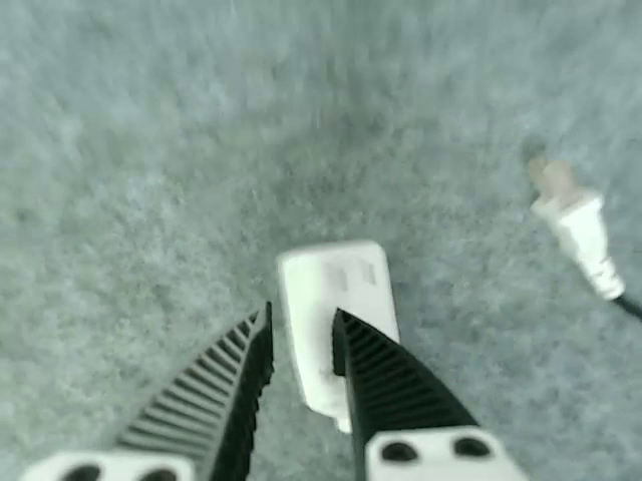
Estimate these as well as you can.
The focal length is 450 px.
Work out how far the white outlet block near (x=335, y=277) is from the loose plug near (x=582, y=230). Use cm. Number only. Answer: 8.0
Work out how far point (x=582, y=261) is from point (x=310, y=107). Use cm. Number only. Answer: 10.6
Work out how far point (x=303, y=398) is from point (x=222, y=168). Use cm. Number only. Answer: 8.5
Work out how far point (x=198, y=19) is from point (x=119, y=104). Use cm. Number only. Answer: 4.0
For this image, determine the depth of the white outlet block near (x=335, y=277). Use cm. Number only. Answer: 14.2
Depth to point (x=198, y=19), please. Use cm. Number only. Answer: 15.8
